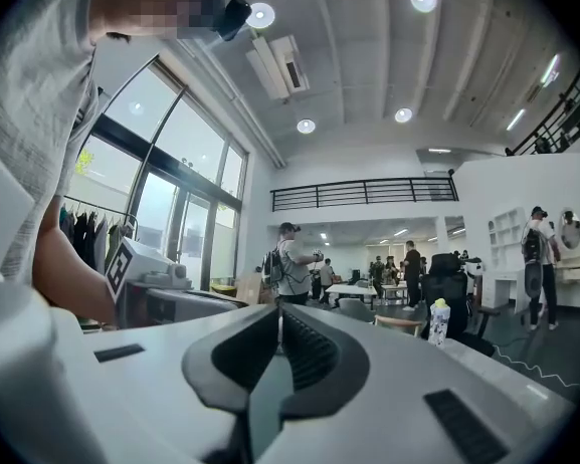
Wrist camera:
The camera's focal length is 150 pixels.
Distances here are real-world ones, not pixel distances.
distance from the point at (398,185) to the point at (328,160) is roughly 237 centimeters
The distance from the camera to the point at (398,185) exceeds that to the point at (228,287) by 98 centimeters.
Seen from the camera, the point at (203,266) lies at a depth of 270 centimeters.
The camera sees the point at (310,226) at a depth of 491 centimeters.
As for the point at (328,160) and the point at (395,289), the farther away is the point at (328,160).
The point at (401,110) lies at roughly 292 centimeters from the camera.
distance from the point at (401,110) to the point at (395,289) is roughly 481 centimeters
